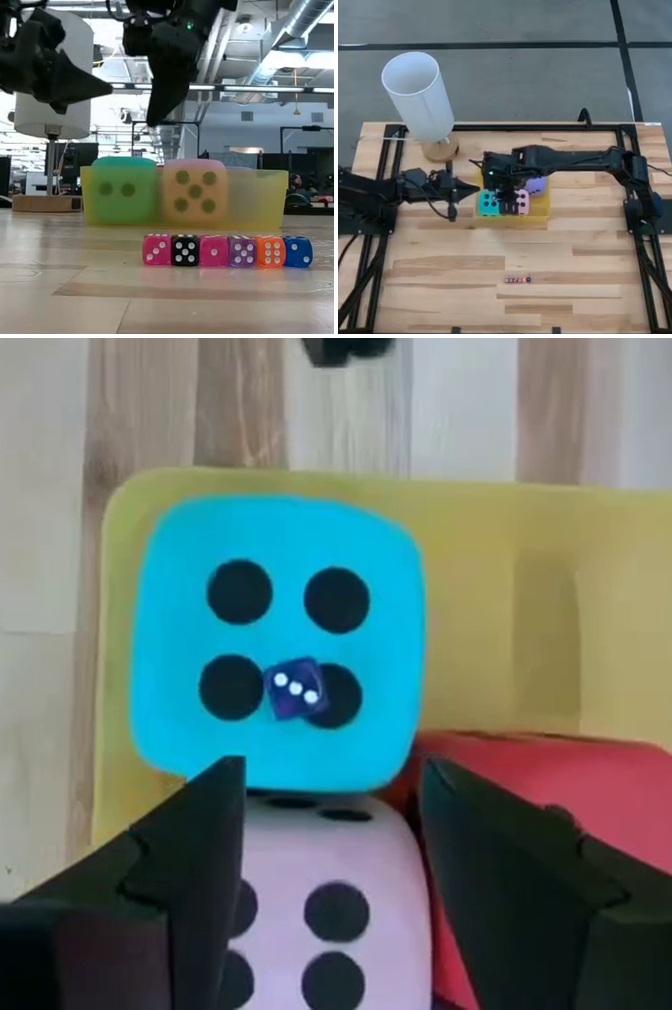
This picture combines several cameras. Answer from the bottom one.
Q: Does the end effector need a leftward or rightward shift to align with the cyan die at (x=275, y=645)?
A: left
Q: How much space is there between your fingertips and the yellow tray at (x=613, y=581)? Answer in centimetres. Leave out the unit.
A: 19.5
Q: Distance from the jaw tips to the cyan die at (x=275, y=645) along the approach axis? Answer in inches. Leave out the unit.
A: 2.2
